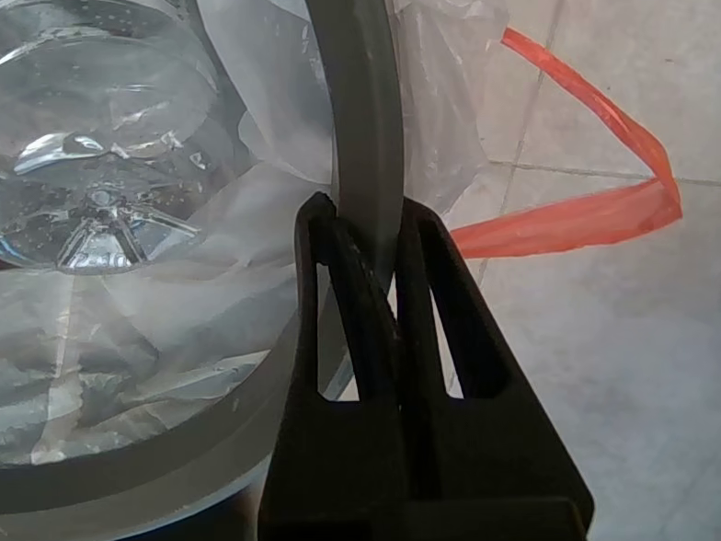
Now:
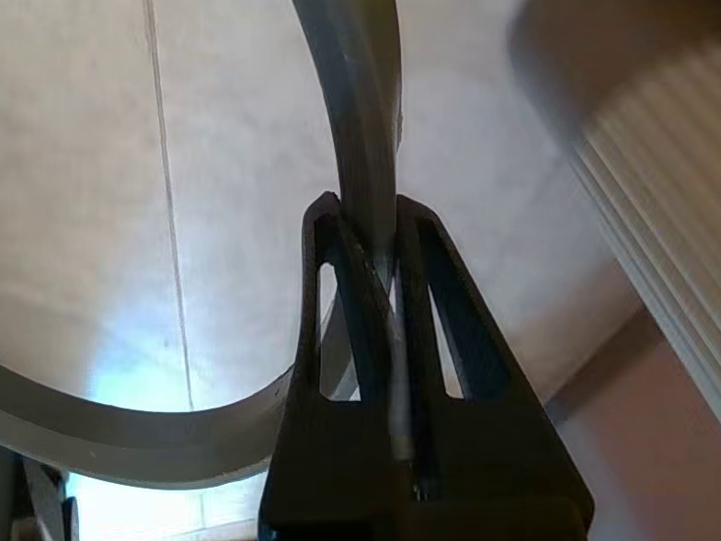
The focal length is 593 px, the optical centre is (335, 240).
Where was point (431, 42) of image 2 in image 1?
[668, 291]
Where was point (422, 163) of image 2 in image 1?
[645, 379]
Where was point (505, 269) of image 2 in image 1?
[704, 488]
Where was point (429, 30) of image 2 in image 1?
[668, 283]
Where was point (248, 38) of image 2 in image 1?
[544, 279]
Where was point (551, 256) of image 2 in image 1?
out of view
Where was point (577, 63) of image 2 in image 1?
out of view
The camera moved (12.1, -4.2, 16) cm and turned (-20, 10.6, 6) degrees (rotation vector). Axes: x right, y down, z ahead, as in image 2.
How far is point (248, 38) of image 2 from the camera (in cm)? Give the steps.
In image 1: (544, 279)
Lens distortion: small
Without the rotation = (544, 279) rotated by (20, -10.6, -6) degrees = (424, 53)
Disparity in x = 424 - 248 = 176 px
Pixels from centre = 424 - 335 = 89 px
Depth = (focal length * move right - pixels from centre * move ahead) / disparity = (593 * 12.1 - 89 * 16) / 176 = (7175.3 - 1424) / 176 = 5751.3 / 176 = 32.7 cm
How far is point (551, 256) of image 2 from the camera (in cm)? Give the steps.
In image 1: out of view, so can't triangulate
Depth by eye: about 61.7 cm
